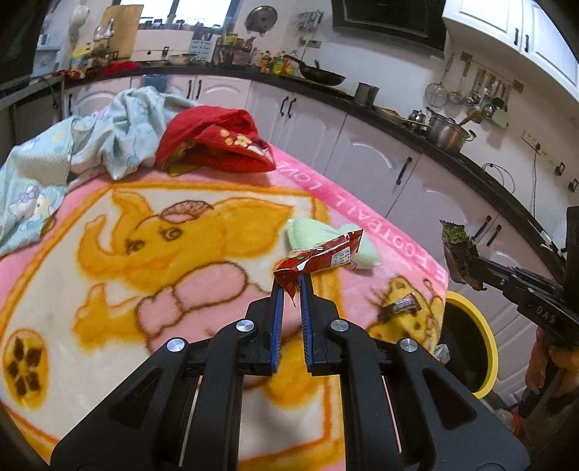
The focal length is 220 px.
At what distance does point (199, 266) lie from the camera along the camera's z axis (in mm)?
239

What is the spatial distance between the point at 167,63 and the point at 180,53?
0.199 meters

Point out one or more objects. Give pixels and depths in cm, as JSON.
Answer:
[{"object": "red wrapper", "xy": [320, 257], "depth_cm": 12.9}, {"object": "small dark wrapper", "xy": [404, 304], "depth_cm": 26.1}, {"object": "blanket", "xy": [108, 325], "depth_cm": 14.5}, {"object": "red garment", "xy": [216, 145], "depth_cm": 35.0}]

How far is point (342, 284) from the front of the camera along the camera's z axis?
282mm

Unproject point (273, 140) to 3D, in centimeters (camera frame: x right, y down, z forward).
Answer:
(-9.8, -56.2, 131.9)

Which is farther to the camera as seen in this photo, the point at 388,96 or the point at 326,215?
the point at 388,96

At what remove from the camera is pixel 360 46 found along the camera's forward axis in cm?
116.5

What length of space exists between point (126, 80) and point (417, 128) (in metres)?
1.648

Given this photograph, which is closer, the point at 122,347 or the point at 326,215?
the point at 122,347

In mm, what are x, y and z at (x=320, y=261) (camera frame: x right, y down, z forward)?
(18, 18, 129)

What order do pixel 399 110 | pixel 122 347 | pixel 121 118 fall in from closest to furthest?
pixel 122 347 → pixel 121 118 → pixel 399 110

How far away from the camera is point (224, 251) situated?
268 mm

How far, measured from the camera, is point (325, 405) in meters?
0.155

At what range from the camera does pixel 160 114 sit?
0.332m

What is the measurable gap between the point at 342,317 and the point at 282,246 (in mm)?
125

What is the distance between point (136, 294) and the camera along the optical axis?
0.184m

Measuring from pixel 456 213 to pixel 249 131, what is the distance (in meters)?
0.769

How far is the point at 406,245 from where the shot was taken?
1.346 feet
